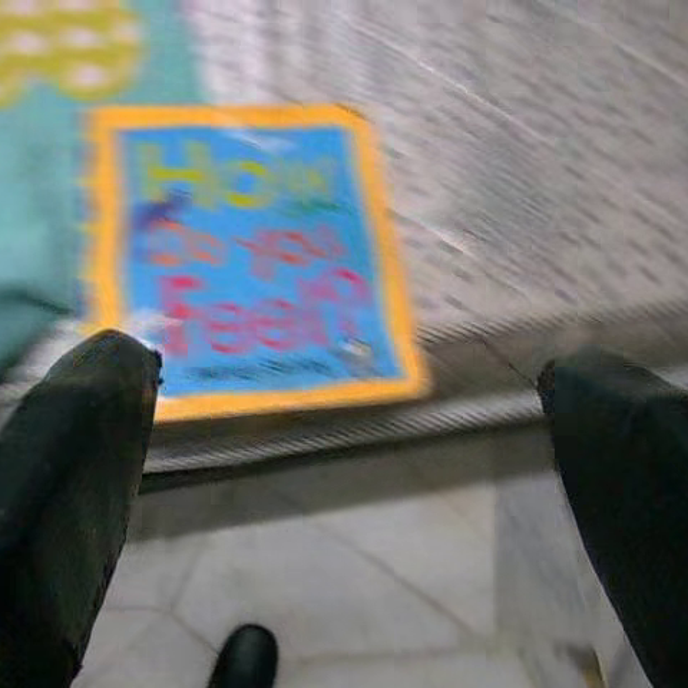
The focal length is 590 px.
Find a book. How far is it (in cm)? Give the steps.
Location: (254, 258)
Endpoints: (95, 268), (396, 242)
Size in the image = √((396 - 95)² + (268 - 242)²) = 302 px
True size ≈ 15.2 cm
Distance = focal length × true size / size in the image = 590 × 15.2 / 302 = 29.7 cm
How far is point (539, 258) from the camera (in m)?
0.329
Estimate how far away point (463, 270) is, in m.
0.321
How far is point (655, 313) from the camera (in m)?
0.331
